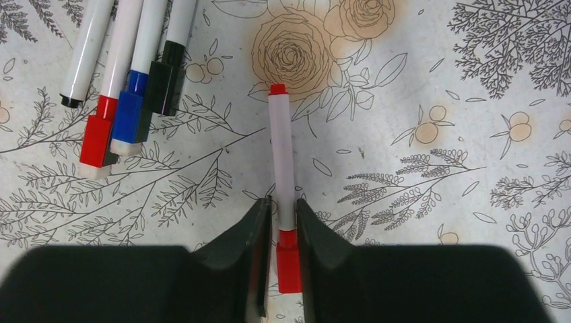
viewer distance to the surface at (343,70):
141 millimetres.
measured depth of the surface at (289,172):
145 millimetres.
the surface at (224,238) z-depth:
90 millimetres.
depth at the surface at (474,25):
137 millimetres.
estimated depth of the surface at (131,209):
154 millimetres.
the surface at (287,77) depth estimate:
142 millimetres.
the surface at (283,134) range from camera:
141 millimetres.
